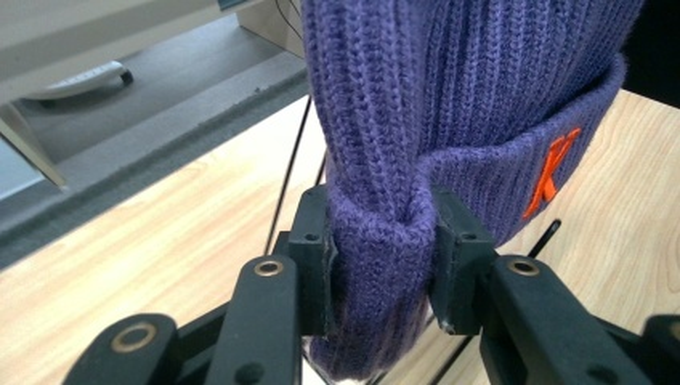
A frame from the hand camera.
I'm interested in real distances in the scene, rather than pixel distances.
the spot at pixel column 154, row 257 to the spot at pixel column 122, row 254 straight line: 4 cm.
the spot at pixel column 154, row 257 depth estimate: 35 cm.
true distance the spot at pixel column 462, row 61 to the spot at pixel column 313, row 299: 7 cm.
larger camera distance the spot at pixel column 133, row 82 or the spot at pixel column 313, row 299: The spot at pixel column 133, row 82.
measured distance the spot at pixel column 133, row 82 to the spot at pixel column 13, row 145: 68 cm.
viewer distance to the spot at pixel column 13, row 145: 106 cm.
